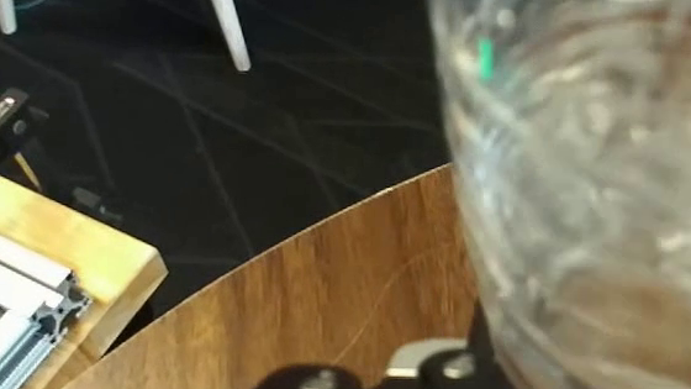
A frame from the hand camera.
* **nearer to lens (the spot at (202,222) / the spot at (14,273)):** The spot at (14,273).
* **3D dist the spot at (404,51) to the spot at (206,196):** 0.41 m.
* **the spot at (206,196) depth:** 1.38 m.
